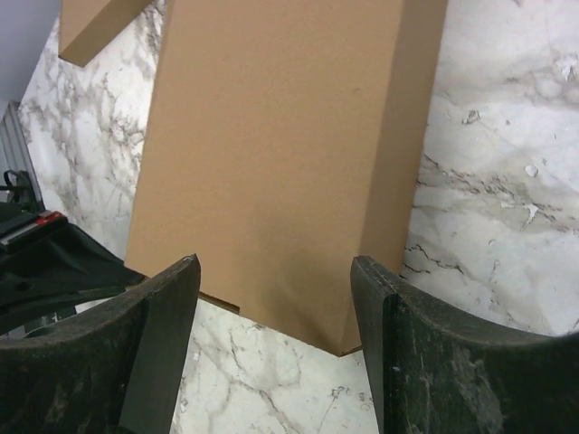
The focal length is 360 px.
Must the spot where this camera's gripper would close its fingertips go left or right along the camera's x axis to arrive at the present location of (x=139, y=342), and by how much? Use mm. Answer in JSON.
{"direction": "left", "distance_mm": 31}

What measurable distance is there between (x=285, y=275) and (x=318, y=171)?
0.172ft

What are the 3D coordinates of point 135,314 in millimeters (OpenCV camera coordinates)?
(-38, 24, 87)

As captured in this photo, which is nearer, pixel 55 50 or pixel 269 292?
pixel 269 292

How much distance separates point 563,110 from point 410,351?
0.515 ft

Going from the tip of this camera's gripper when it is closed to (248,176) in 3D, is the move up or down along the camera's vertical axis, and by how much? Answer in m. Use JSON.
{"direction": "up", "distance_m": 0.041}

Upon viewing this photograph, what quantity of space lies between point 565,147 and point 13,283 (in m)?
0.342

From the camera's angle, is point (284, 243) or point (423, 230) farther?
point (423, 230)

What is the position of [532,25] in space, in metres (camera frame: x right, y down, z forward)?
(0.123, -0.098, 0.179)

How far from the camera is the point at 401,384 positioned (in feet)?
0.288

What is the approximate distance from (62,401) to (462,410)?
2.74 inches

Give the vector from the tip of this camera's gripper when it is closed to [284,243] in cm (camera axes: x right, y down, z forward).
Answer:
(0.3, -0.6, 2.6)

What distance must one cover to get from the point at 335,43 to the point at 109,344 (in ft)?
0.515

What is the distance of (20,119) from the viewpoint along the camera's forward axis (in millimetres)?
632

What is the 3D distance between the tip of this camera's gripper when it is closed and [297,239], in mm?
26

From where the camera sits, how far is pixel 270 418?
0.244 meters

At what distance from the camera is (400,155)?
174mm

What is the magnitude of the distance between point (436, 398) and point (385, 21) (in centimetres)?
15.0

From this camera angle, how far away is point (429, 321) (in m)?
0.078

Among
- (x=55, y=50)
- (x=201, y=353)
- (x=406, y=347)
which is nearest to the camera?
(x=406, y=347)

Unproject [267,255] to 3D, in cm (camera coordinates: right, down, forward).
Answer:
(-1.2, 1.9, 18.1)

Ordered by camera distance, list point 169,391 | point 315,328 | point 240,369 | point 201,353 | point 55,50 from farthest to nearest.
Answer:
1. point 55,50
2. point 201,353
3. point 240,369
4. point 315,328
5. point 169,391

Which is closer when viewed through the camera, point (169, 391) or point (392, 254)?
point (169, 391)

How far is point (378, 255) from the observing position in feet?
0.562

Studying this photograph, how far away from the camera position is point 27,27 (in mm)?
603

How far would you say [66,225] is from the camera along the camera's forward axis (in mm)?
294

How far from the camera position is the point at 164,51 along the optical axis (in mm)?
253
